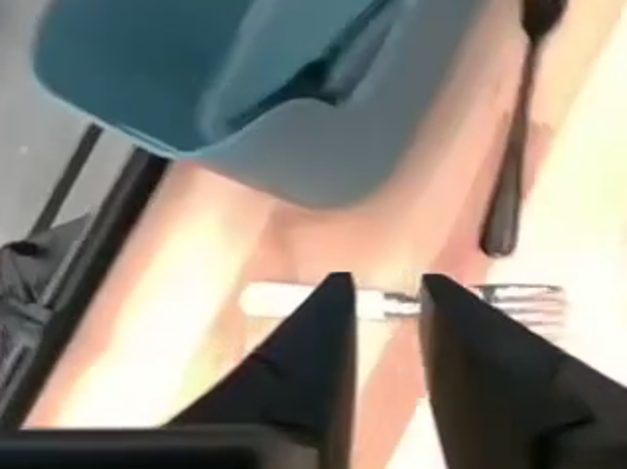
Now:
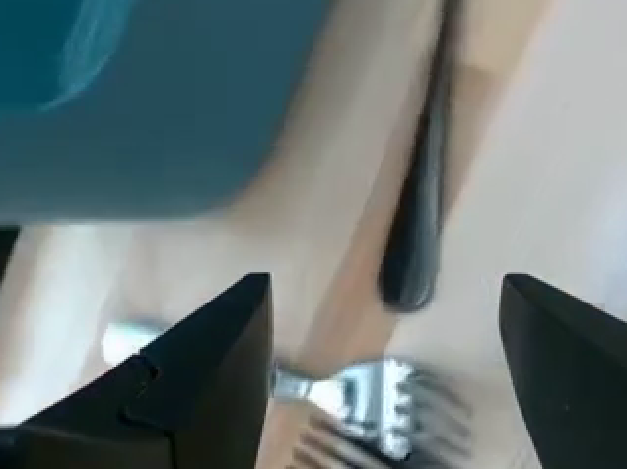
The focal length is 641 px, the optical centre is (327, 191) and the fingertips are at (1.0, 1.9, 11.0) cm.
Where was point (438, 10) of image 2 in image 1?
[517, 91]
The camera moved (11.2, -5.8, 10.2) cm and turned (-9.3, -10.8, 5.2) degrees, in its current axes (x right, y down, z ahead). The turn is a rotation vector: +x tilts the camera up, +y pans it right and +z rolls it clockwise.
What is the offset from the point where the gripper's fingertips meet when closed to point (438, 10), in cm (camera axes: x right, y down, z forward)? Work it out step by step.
Same point in image 1: (517, 91)
Lens distortion: small
Without the rotation = (517, 91) rotated by (9.3, 10.8, -5.2) degrees = (654, -58)
Parallax in x = 654 - 438 = 216 px
Pixels from centre = 654 - 327 = 327 px
Depth = (focal length * move right - pixels from centre * move ahead) / parallax = (641 * 11.2 - 327 * 10.2) / 216 = (7179.2 - 3335.4) / 216 = 3843.8 / 216 = 17.8 cm
Right of the camera = (x - centre x) * depth / focal length = (438 - 327) * 17.8 / 641 = 3.1 cm
Down from the camera = (y - centre y) * depth / focal length = (10 - 191) * 17.8 / 641 = -5.0 cm
From the fingertips = (right, down, depth) - fingertips = (3.1, -5.0, 17.8) - (1.0, 1.9, 11.0) = (2.1, -6.9, 6.8) cm
If I closed now, would that point be between the fingertips? no
